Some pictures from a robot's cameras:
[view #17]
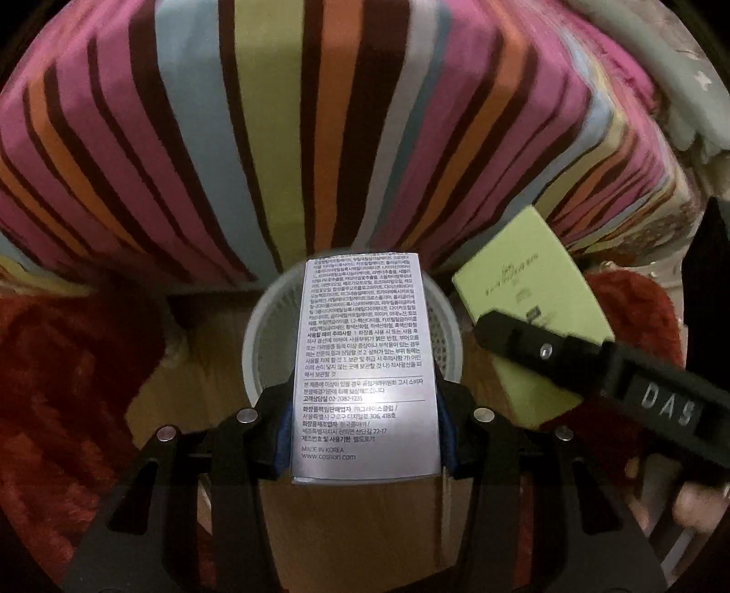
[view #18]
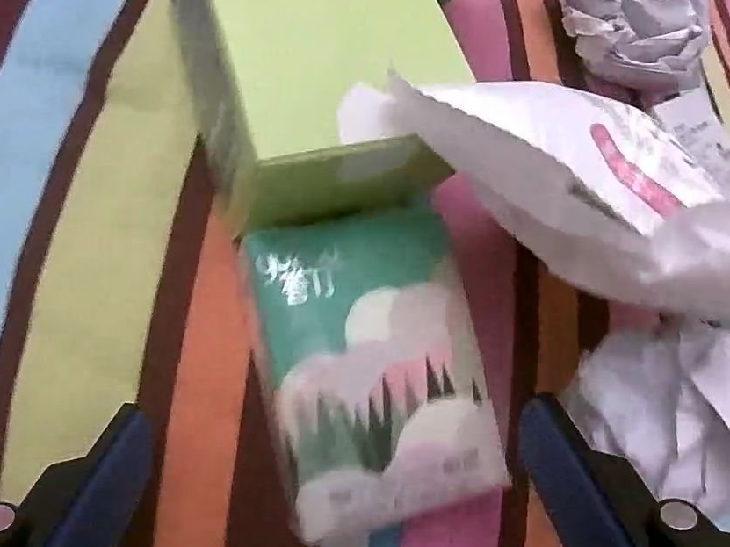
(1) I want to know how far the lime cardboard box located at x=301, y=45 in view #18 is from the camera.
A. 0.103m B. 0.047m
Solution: A
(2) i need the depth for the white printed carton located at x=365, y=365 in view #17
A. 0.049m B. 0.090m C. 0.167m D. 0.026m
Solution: B
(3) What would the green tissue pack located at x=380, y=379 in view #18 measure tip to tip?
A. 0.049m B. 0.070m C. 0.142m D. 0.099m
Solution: B
